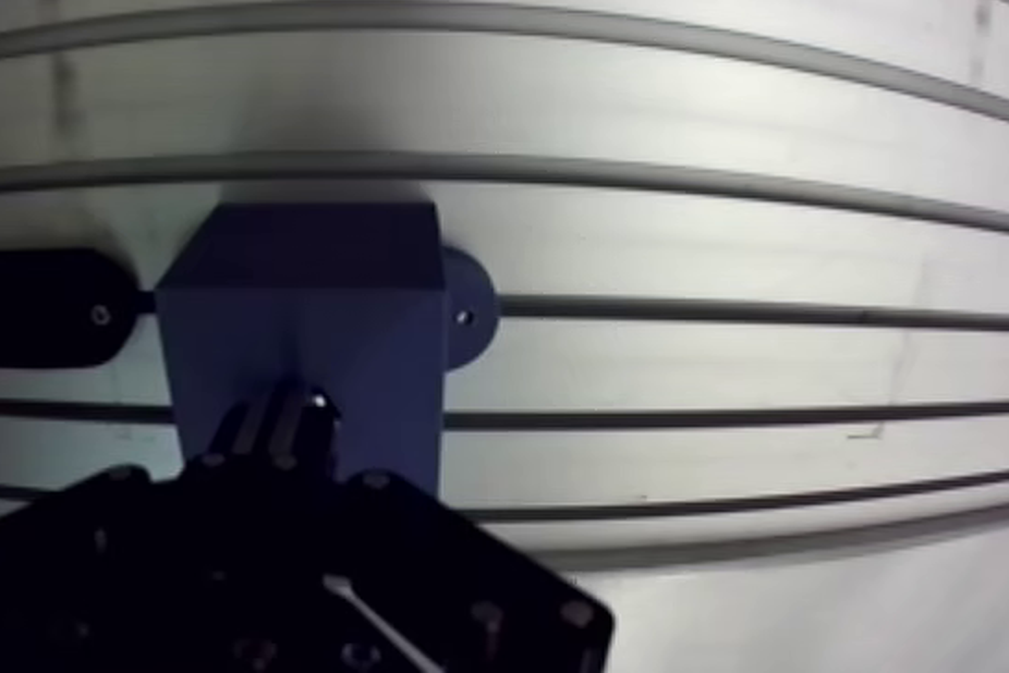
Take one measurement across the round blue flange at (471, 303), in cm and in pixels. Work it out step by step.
Real size: about 3.6 cm
Edge pixels: (471, 257), (473, 359)
Size in pixels = sqrt((473 - 471)^2 + (359 - 257)^2) = 102 px
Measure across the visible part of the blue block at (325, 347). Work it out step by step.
Real size: about 7.3 cm
Edge pixels: (165, 347), (446, 347)
Size in pixels = 446 - 165 = 281 px
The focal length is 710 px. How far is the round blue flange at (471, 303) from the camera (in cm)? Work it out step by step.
Depth = focal length * real size / size in pixels = 710 * 3.6 / 102 = 25.1 cm
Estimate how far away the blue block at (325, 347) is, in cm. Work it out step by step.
Depth = focal length * real size / size in pixels = 710 * 7.3 / 281 = 18.4 cm
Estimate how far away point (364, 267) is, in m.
0.187
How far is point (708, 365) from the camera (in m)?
0.264
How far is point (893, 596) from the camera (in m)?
0.331
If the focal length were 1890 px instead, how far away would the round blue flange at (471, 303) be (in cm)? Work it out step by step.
Depth = focal length * real size / size in pixels = 1890 * 3.6 / 102 = 66.7 cm
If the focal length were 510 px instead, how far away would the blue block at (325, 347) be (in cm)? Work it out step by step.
Depth = focal length * real size / size in pixels = 510 * 7.3 / 281 = 13.2 cm
